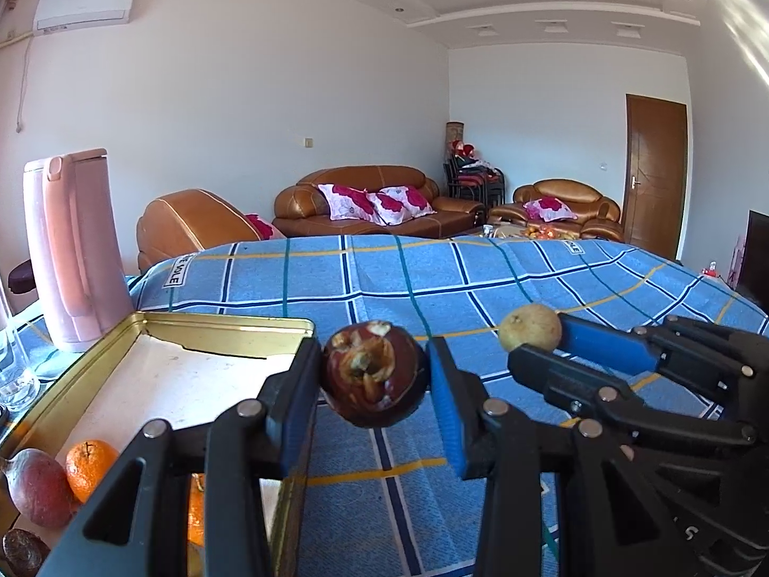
Which way across the photo must the blue checked cloth near (389, 519) be dragged so that it reaches the gold metal tin tray near (189, 333)? Answer right or left. left
Given that the dark maroon fruit near (374, 381) won't move, must the gold metal tin tray near (189, 333) go left or right to reach it? right
Is the blue checked cloth near (389, 519) supposed to come closer to the camera or go farther from the camera to get to the gold metal tin tray near (189, 333)? farther
does moving the dark maroon fruit near (374, 381) to the gold metal tin tray near (189, 333) mean bringing it closer to the camera or farther from the camera? farther
Estimate the width of the dark maroon fruit near (374, 381): is it below 6.6 cm? yep
